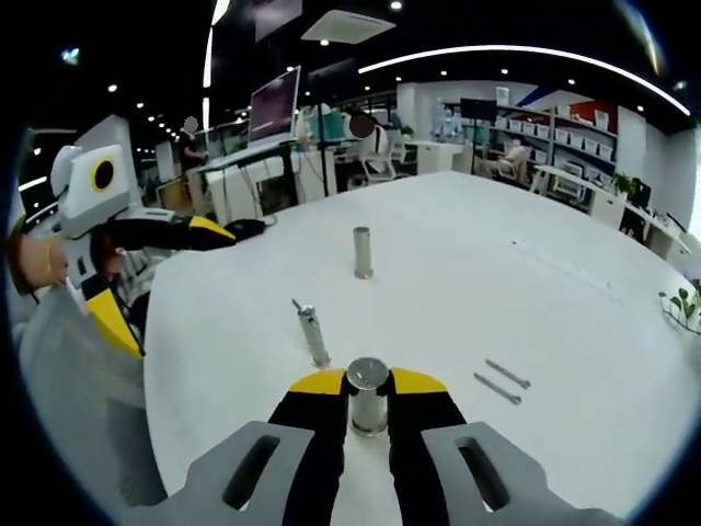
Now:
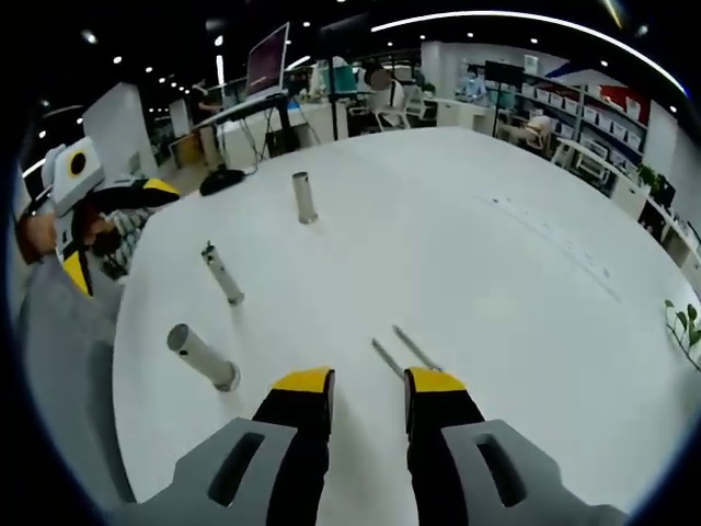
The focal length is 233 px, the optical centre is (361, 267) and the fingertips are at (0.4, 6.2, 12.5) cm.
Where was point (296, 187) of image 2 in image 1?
[356, 242]
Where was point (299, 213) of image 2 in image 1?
[356, 267]
